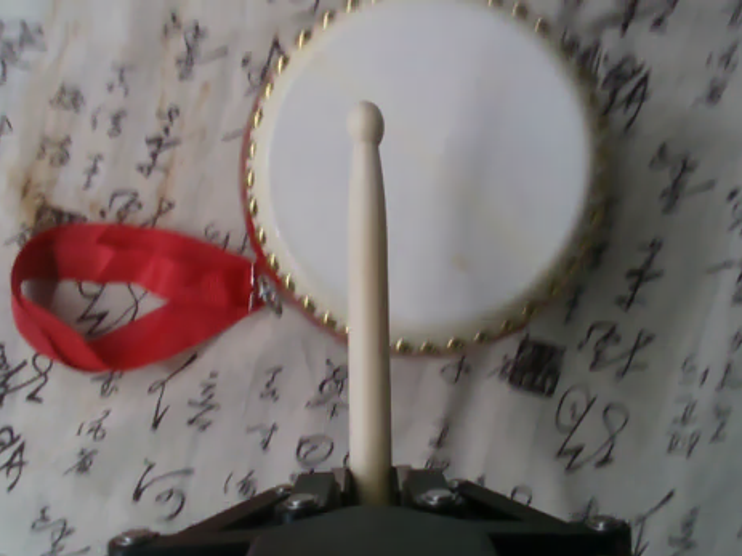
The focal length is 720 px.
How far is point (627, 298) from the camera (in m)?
0.435
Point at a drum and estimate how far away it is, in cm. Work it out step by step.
Position in the image: (471, 82)
Edges: (244, 177), (601, 177)
Size in pixels = 601 − 244 = 357 px
Real size ≈ 16.0 cm
Depth = focal length × real size ÷ size in pixels = 720 × 16.0 ÷ 357 = 32.3 cm
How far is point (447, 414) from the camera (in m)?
0.438
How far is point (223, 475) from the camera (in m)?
0.443
